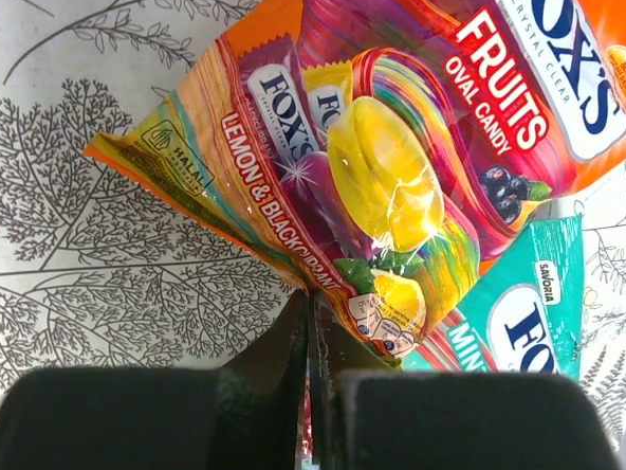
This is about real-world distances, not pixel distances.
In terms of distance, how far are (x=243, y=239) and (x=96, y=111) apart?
0.186ft

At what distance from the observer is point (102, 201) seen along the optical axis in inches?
5.01

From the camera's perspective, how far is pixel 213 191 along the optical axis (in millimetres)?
110

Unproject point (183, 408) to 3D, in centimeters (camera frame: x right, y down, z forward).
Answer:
(-1.0, 1.4, 3.2)

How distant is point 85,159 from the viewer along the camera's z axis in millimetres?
122

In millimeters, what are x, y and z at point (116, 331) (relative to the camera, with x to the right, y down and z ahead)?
(-68, 34, 141)

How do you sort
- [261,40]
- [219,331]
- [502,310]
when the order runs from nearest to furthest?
1. [261,40]
2. [219,331]
3. [502,310]

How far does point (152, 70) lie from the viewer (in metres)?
0.121

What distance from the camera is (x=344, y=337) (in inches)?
3.82

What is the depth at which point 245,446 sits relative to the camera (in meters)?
0.039

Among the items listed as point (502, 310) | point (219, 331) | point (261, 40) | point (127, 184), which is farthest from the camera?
point (502, 310)

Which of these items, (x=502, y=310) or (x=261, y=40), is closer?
(x=261, y=40)

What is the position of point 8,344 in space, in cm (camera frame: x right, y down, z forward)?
(-9.9, 3.6, 13.1)

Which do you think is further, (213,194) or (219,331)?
(219,331)

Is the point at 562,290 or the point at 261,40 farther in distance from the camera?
the point at 562,290

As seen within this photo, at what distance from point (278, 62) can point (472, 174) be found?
0.060m

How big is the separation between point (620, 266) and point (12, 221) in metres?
0.268

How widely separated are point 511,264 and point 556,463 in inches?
6.31

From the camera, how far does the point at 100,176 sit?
125 millimetres

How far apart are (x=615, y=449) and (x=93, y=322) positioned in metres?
0.335

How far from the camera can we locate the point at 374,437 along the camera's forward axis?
0.030 m

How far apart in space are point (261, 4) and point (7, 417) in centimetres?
10.2

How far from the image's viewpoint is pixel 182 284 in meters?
0.144
